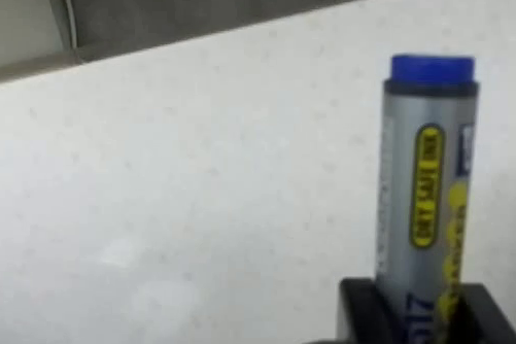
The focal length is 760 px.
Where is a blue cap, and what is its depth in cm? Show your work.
Position in the image: (421, 70)
Endpoints: (390, 68), (473, 72)
Size in the image = sqrt((473 - 390)**2 + (72 - 68)**2) = 83 px
Physical size ~ 1.5 cm
Distance from the camera = focal length * physical size / size in the image = 760 * 1.5 / 83 = 13.7 cm
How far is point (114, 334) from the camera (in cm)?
33.8
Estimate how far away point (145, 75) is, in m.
0.29
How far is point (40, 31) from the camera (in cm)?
109.5
